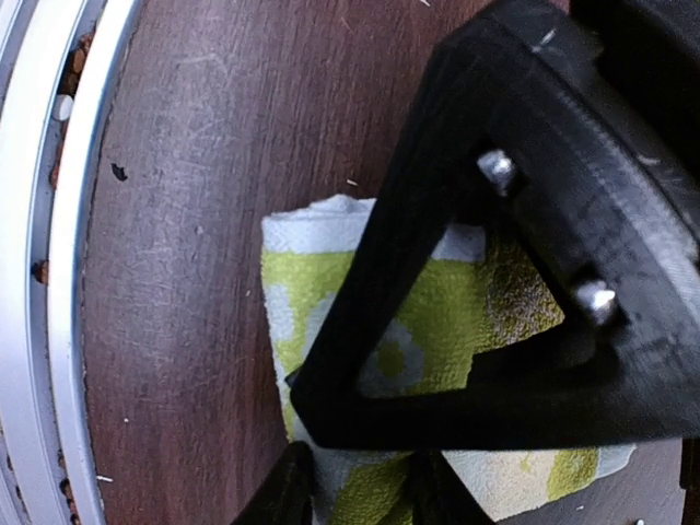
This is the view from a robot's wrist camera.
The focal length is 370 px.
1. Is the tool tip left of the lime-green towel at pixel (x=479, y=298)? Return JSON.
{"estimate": true}
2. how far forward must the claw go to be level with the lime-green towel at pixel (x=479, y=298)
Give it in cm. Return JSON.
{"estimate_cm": 2}
